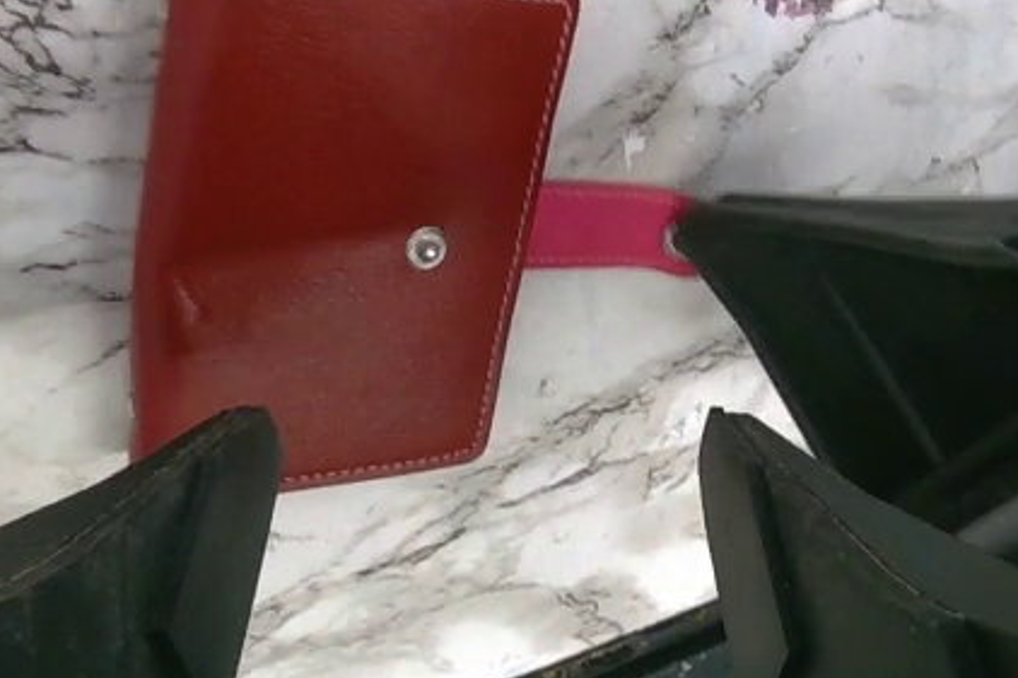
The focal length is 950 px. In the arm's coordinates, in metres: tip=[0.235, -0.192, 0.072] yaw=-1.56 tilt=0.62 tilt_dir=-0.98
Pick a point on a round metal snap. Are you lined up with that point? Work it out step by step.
Round metal snap: at (428, 242)
Spot straight below the gripper: (377, 309)
Gap right in the picture ≈ 0.011 m
Gap up in the picture ≈ 0.012 m
Picture right, in the arm's axes = (cos(yaw), sin(yaw)) = (cos(-1.56), sin(-1.56)) = (0.011, -1.000)
Picture up, in the arm's axes = (-sin(yaw), cos(yaw)) = (1.000, 0.011)
Move = gap right × picture right + gap up × picture up = 0.011 × (0.011, -1.000) + 0.012 × (1.000, 0.011) = (0.012, -0.011) m
Goal = tip + move = (0.235, -0.192) + (0.012, -0.011) = (0.247, -0.203) m
Distance to move = √(0.012² + (-0.011)²) = 0.016 m
Lined up (within 0.02 m)? 0.016 < 0.02, so yes
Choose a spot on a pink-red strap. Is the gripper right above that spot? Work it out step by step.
Pink-red strap: at (594, 223)
Spot straight below the gripper: (377, 309)
Gap right in the picture ≈ 0.058 m
Gap up in the picture ≈ -0.002 m
Picture right, in the arm's axes = (cos(yaw), sin(yaw)) = (cos(-1.56), sin(-1.56)) = (0.011, -1.000)
Picture up, in the arm's axes = (-sin(yaw), cos(yaw)) = (1.000, 0.011)
Move = gap right × picture right + gap up × picture up = 0.058 × (0.011, -1.000) + (-0.002) × (1.000, 0.011) = (-0.001, -0.058) m
Goal = tip + move = (0.235, -0.192) + (-0.001, -0.058) = (0.234, -0.250) m
Distance to move = √((-0.001)² + (-0.058)²) = 0.058 m
Lined up (within 0.02 m)? 0.058 ≥ 0.02, so no
